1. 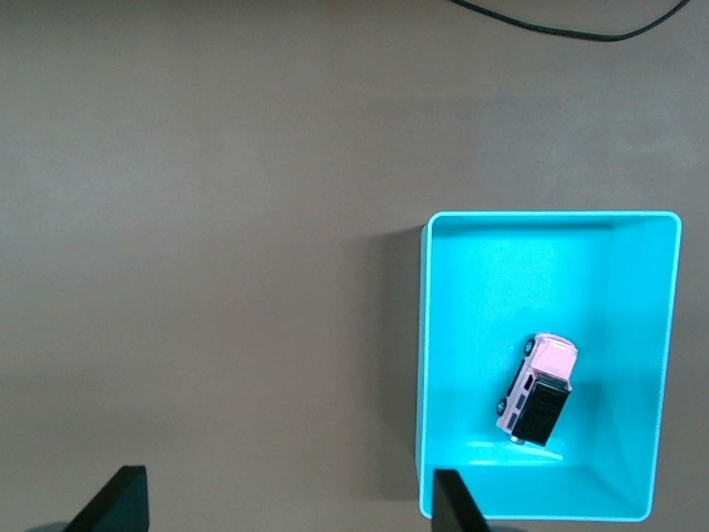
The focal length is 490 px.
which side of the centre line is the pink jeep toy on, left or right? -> Right.
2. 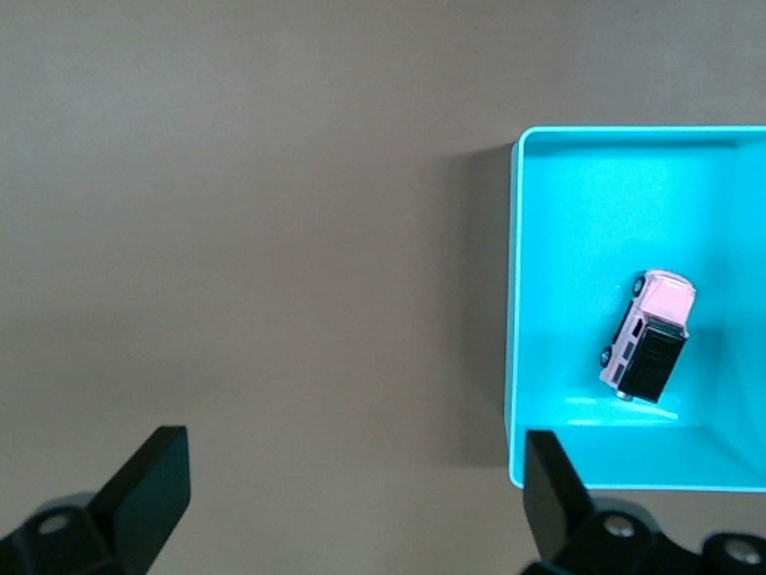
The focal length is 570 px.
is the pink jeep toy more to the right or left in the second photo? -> Right.
